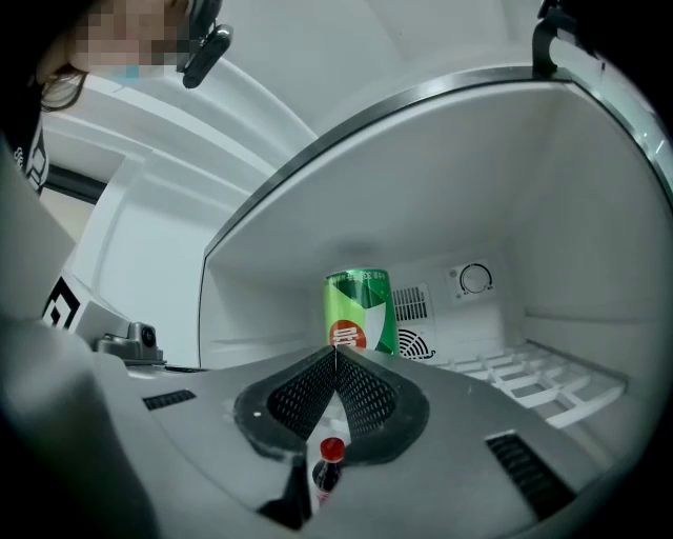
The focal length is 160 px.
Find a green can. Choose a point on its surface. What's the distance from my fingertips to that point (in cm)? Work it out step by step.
Where the fingertips would meet: pixel (326, 344), depth: about 10.7 cm
Green can: pixel (359, 298), depth: about 12.3 cm
Ahead = object depth - fingertip depth = 12.3 - 10.7 = 1.6 cm
Right of the fingertips: about 2.5 cm
Down from the fingertips: about -3.0 cm
Straight-line distance = sqrt(ahead^2 + right^2 + down^2) = sqrt(1.6^2 + 2.5^2 + (-3.0)^2) = 4.2 cm
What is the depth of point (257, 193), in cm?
11.2
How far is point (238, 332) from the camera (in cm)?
19.4
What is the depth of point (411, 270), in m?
0.23
